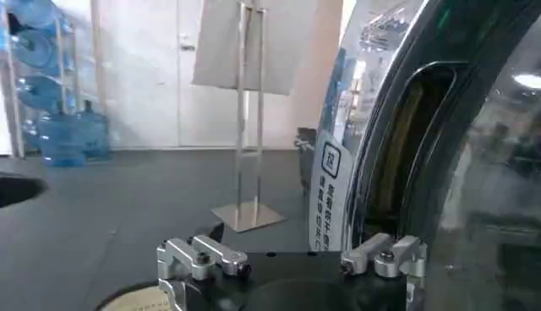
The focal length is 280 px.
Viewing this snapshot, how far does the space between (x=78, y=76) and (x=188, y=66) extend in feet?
3.59

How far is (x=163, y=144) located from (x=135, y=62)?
89.3cm

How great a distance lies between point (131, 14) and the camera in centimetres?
279.0

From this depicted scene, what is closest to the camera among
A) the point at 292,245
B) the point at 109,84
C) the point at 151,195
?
the point at 292,245

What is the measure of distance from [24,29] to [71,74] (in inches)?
18.47

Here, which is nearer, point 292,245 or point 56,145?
point 292,245

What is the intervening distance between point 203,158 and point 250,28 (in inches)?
67.18

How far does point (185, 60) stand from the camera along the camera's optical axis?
9.727ft

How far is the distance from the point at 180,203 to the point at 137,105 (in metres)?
1.85

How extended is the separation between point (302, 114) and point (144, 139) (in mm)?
1797

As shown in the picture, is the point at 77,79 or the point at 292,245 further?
the point at 77,79

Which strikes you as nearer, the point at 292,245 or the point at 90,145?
the point at 292,245

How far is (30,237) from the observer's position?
1.14 metres

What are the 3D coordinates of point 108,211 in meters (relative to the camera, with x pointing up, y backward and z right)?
(-0.261, -1.436, -0.854)

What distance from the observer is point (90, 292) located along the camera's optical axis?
0.85 m

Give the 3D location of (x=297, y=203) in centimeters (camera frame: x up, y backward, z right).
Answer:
(-25.7, -170.9, 14.2)

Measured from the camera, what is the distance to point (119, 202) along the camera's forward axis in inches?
61.30

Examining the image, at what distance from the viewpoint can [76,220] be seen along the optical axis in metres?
1.32

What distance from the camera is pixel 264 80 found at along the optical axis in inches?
57.91

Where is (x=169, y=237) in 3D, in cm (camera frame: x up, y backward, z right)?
(-33.1, -121.7, -45.5)

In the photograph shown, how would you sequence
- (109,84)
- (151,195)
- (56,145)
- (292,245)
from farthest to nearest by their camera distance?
(109,84) > (56,145) > (151,195) > (292,245)

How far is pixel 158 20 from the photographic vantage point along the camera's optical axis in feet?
9.30

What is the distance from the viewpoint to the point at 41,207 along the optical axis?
143.3 centimetres
